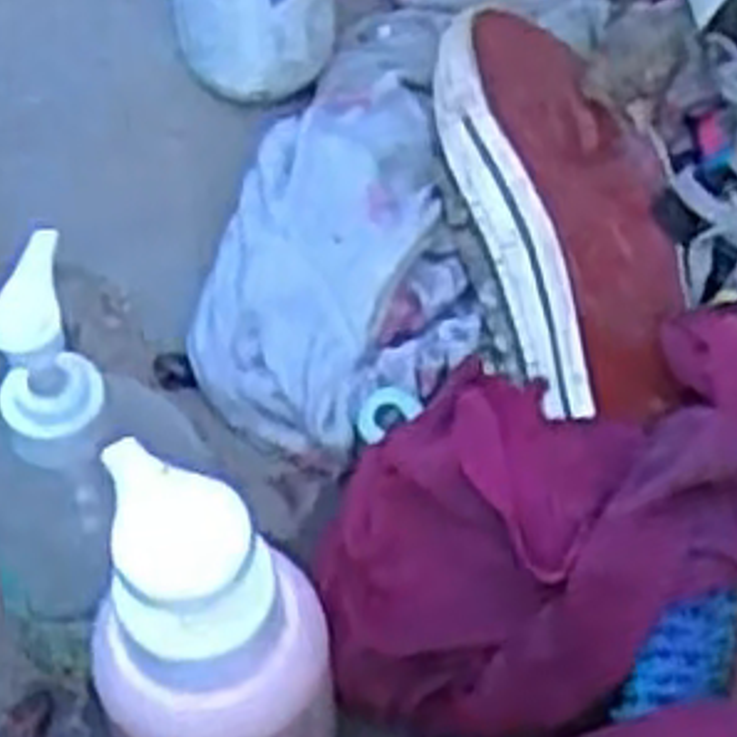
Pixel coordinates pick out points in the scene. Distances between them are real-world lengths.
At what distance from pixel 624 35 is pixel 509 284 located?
0.145 metres

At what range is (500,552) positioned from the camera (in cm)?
53.8

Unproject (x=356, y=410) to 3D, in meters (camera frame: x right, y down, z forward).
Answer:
(-0.004, 0.015, 0.598)

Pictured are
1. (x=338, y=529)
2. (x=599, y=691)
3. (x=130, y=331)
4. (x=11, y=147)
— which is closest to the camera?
(x=599, y=691)

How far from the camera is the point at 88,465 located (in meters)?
0.492

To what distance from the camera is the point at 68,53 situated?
73.6 cm

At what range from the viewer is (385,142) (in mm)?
642

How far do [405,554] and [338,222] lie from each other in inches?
5.21

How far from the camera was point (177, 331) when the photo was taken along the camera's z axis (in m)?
0.630

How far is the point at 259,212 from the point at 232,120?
8.0 centimetres

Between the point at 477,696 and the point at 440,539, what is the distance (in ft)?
0.176

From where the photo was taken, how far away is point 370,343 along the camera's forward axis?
0.599 m

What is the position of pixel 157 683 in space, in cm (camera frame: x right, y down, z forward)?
(-5.7, 8.6, 45.4)

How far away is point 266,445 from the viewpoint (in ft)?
2.018

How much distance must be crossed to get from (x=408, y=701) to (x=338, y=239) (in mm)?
171

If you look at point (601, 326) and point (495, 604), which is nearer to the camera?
point (495, 604)

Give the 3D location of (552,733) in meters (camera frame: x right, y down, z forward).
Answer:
(0.059, 0.117, 0.526)

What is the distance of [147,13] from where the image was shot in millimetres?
723

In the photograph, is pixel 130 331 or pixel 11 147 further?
pixel 11 147

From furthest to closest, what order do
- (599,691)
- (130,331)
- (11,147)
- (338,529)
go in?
(11,147)
(130,331)
(338,529)
(599,691)

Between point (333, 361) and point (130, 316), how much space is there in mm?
90

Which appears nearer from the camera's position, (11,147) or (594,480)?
(594,480)

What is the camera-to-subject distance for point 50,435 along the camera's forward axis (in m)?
0.486
